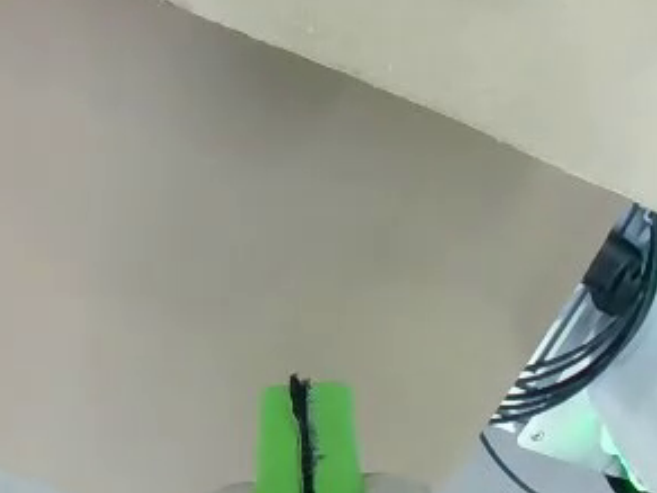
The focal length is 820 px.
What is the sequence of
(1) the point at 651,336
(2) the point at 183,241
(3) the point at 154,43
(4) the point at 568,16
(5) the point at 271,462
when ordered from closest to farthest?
1. (5) the point at 271,462
2. (4) the point at 568,16
3. (3) the point at 154,43
4. (2) the point at 183,241
5. (1) the point at 651,336

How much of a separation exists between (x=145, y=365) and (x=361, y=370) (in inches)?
4.96

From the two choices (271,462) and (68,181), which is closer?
(271,462)

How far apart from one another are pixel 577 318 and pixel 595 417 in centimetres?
10.7

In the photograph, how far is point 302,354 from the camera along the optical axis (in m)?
0.465

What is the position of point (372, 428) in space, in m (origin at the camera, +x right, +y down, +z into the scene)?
(0.028, 0.110, 0.489)

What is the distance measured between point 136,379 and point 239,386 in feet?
0.203

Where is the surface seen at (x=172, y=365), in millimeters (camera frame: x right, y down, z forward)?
(-90, 70, 468)

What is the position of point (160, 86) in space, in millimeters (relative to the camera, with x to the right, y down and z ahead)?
(-83, -79, 395)

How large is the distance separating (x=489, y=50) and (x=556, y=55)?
2.3 centimetres

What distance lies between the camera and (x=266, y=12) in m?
0.229

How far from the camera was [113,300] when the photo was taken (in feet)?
1.472

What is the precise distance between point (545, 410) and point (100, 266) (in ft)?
1.188

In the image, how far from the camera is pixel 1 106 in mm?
398

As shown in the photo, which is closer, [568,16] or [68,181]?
[568,16]

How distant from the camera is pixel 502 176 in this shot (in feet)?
1.376

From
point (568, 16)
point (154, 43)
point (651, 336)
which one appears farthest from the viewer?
point (651, 336)

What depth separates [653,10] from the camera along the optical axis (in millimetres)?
252

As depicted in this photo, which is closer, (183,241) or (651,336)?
(183,241)

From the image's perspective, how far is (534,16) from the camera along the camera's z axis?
0.244 metres

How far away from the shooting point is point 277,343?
18.14 inches

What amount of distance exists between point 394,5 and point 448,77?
1.06 inches

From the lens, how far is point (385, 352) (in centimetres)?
46.5
